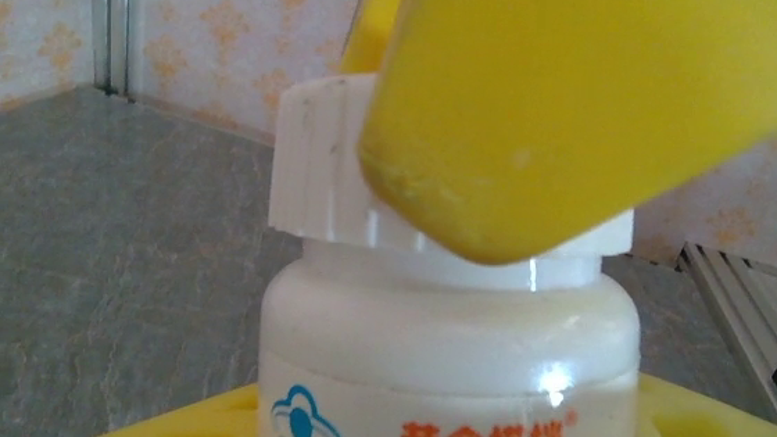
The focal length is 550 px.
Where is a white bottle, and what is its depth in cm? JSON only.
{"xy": [436, 387], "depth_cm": 5.1}
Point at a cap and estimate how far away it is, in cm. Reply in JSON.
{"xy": [322, 200], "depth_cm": 5.7}
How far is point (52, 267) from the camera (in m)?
0.356
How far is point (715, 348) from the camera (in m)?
0.476
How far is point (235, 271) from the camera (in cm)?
39.9
